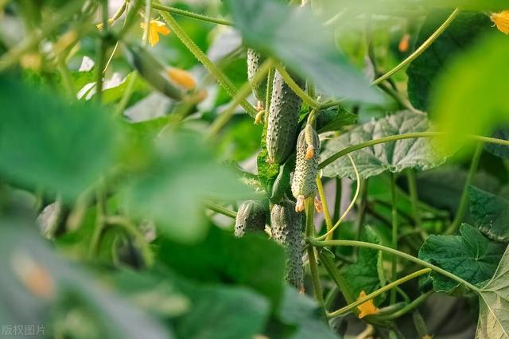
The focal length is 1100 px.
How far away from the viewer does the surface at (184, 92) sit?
107.9 cm
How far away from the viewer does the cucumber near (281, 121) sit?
130.4 cm
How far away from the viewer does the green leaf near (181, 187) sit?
87.3 cm
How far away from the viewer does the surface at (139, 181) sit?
89.3 cm
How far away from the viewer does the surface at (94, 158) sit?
85.7 cm
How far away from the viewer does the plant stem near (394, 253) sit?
132.2 cm
